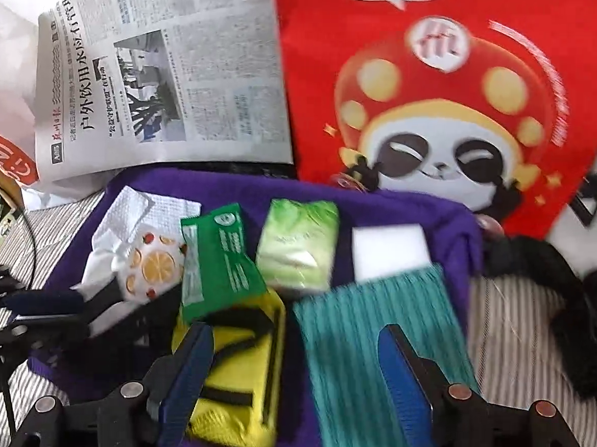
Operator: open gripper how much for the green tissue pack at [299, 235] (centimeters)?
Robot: 5.4 cm
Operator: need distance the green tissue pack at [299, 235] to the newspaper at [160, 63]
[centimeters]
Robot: 17.9 cm
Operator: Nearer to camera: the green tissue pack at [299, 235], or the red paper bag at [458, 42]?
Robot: the red paper bag
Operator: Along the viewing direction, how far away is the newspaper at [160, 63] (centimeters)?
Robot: 20.3 cm
